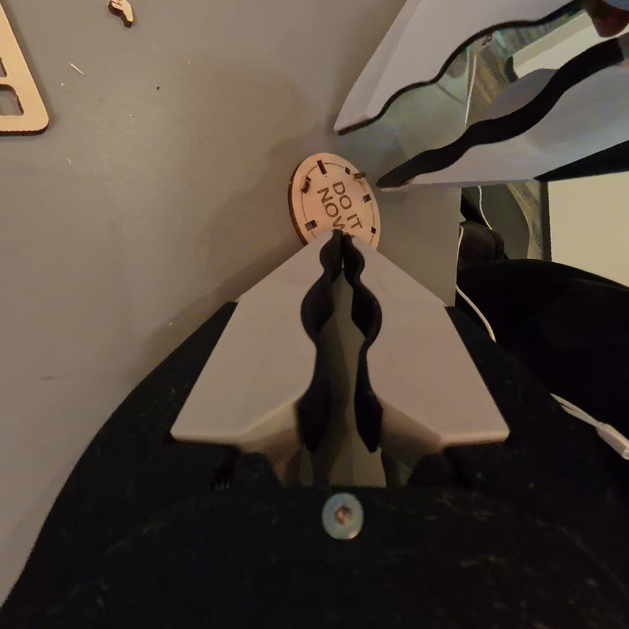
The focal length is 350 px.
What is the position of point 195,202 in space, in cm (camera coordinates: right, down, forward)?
(-3.8, -3.7, 11.6)

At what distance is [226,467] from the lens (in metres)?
0.065

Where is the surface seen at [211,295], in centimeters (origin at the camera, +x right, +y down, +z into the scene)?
(-3.2, -0.7, 11.7)

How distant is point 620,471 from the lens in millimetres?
157

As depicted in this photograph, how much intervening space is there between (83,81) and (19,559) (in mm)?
118

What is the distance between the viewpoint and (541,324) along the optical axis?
20.8cm

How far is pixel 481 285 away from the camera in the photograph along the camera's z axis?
0.850 ft

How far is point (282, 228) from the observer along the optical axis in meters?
0.137

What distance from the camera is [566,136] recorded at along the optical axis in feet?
0.323

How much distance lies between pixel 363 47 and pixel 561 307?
0.649 feet

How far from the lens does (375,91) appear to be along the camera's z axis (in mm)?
112

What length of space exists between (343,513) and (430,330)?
4.7 centimetres

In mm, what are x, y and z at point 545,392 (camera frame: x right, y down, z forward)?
(48, 16, 71)

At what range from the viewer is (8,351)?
0.290 feet

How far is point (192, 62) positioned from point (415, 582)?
0.151m

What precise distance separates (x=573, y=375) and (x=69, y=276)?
22.5cm

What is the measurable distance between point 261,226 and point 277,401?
78mm

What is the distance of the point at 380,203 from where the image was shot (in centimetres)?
17.6
